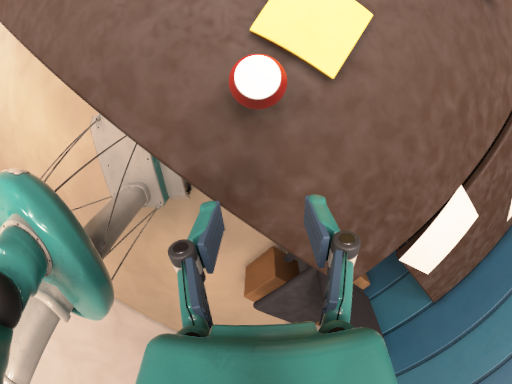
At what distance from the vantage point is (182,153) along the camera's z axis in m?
0.308

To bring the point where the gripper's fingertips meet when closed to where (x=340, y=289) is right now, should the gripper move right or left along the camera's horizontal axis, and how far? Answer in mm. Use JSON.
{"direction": "right", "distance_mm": 28}

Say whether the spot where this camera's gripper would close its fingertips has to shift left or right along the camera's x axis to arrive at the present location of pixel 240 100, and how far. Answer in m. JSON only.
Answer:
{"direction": "left", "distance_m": 0.019}

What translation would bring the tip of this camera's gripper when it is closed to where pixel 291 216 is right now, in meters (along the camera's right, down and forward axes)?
(0.057, 0.022, 0.226)

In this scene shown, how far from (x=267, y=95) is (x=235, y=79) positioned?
21 millimetres

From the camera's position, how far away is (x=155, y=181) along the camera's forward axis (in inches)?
36.67

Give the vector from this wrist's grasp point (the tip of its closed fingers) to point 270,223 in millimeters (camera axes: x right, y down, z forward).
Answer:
(21, 35, 233)

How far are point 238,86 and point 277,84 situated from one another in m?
0.023

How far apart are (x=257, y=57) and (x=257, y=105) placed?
70 mm

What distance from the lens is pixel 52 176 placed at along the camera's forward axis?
1153 millimetres

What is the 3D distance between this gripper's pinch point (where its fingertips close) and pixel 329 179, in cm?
22.7

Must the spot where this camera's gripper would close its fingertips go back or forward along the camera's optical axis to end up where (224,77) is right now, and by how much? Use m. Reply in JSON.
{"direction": "forward", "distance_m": 0.121}

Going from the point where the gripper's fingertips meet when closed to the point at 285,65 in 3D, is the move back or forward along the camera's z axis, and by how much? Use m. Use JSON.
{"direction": "forward", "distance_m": 0.112}

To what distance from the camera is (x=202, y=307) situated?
72mm

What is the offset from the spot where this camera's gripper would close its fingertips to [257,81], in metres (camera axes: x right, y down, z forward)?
(-0.004, -0.085, -0.024)

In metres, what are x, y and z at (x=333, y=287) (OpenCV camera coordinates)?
(0.030, 0.037, 0.073)

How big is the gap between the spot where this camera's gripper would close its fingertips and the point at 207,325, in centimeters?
7.6

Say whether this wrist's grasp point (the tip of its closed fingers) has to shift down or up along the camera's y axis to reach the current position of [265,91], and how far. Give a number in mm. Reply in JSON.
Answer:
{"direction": "up", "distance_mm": 79}

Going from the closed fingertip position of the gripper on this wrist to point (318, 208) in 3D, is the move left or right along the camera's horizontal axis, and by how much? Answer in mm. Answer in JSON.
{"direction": "right", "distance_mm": 32}

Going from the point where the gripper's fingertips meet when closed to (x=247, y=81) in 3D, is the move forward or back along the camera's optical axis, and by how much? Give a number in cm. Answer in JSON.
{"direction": "back", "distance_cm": 2.4}
